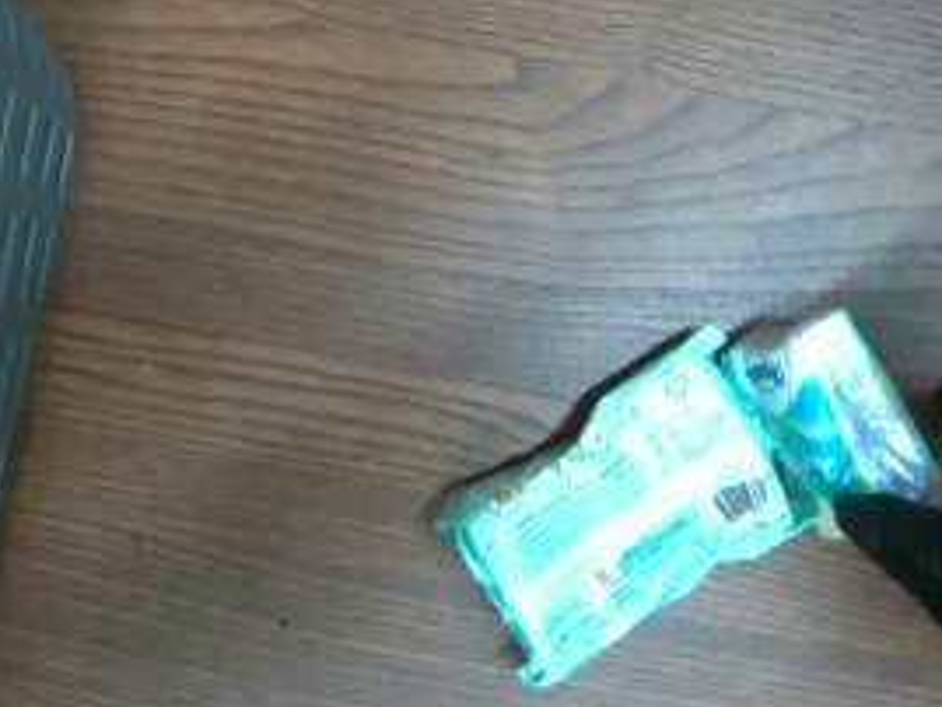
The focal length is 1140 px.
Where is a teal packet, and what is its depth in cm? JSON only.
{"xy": [590, 533], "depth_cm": 38.4}
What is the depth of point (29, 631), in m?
0.401
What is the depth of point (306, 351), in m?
0.414
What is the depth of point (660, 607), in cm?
41.1
